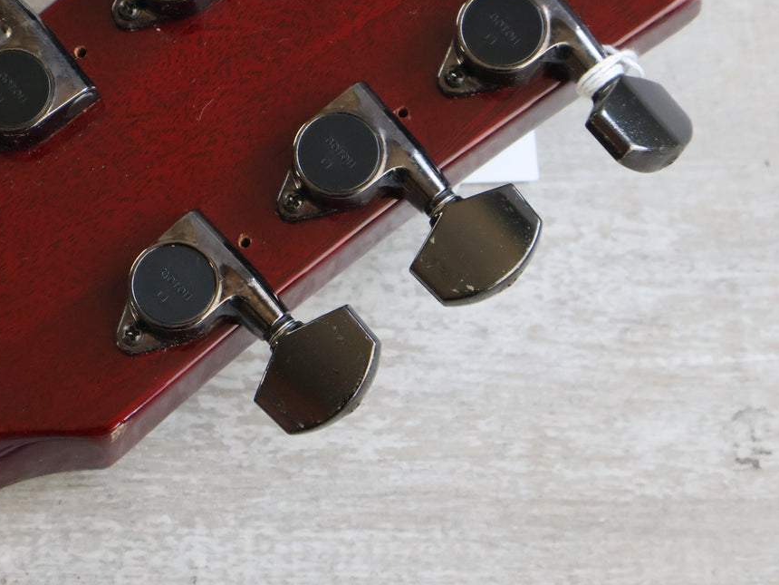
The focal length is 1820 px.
The longest side of the chrome hardware at <240, 295> is approximately 4.9 cm.
To grasp the round tuner cap at <173, 286>, the gripper must open about 1.6 cm.
The span of the chrome hardware at <240, 295> from edge to edge is 2.1 cm.
The distance between the lens and the tuning machine at <22, 50> is 34.8 cm.
In camera coordinates, the chrome hardware at <240, 295> has a depth of 33.9 cm.
In this image, the depth of the round tuner cap at <173, 286> is roughly 33.9 cm.
